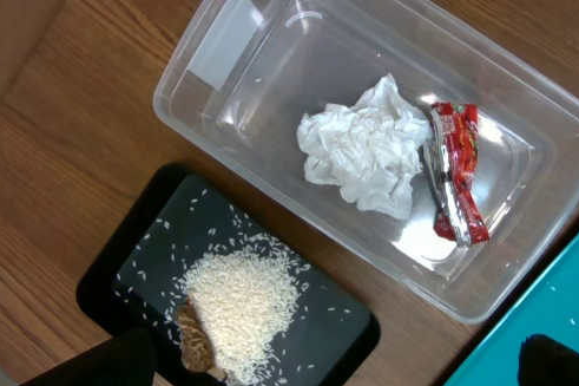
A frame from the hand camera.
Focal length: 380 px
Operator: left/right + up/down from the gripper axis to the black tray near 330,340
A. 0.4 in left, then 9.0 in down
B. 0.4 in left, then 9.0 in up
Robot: A. 0.4 in left, then 9.0 in down
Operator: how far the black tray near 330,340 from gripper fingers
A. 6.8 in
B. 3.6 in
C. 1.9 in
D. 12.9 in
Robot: D. 12.9 in
